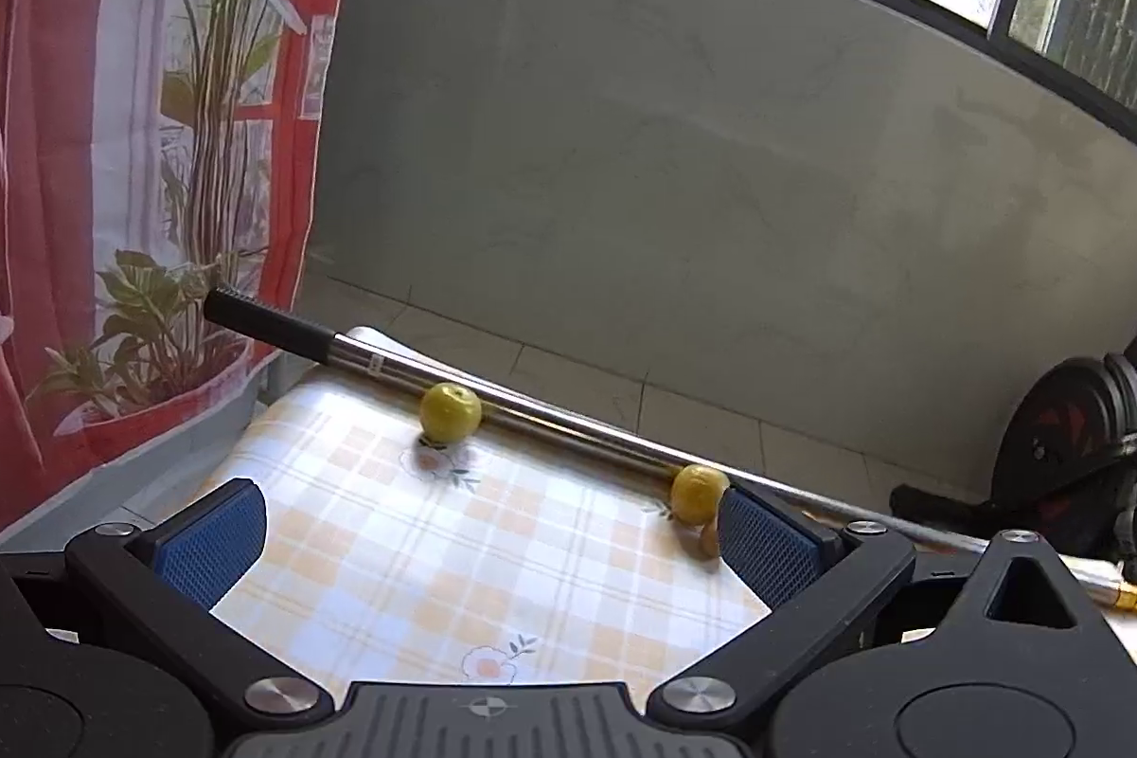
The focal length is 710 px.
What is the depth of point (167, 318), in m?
0.810
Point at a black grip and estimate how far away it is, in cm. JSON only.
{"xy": [284, 331], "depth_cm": 58.5}
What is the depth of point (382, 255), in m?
1.651
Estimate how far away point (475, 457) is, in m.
0.530
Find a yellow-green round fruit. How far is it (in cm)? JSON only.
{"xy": [447, 412], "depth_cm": 52.1}
